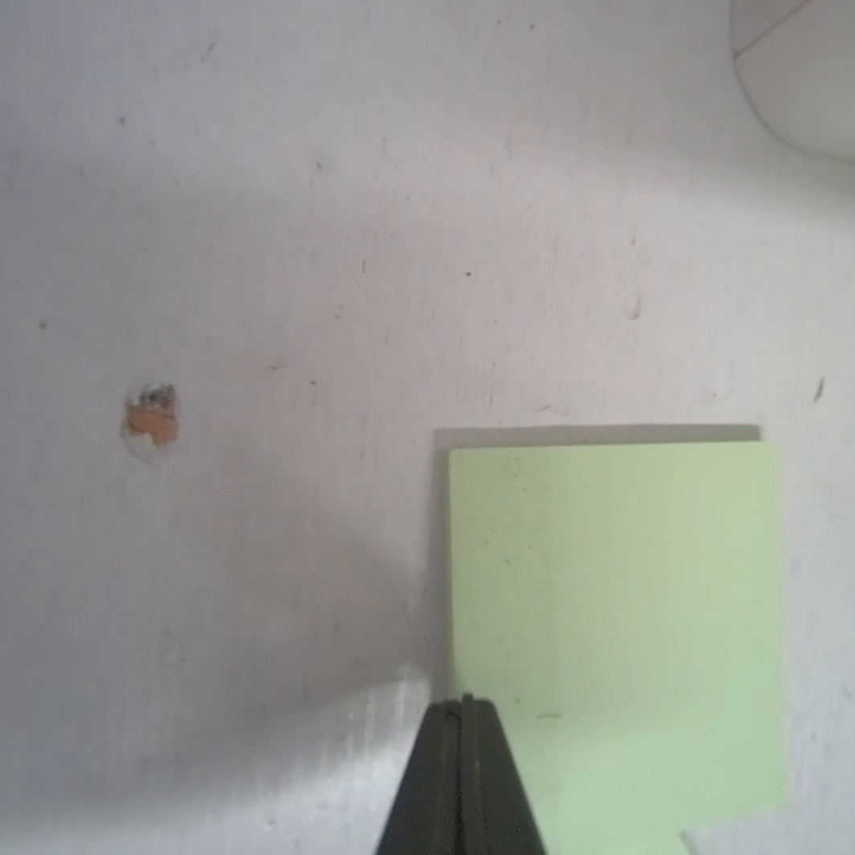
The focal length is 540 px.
> In this wrist-cam shot, is the held green note on the left or the right side of the fingers?
right
> how far ahead along the gripper direction is the held green note
21mm
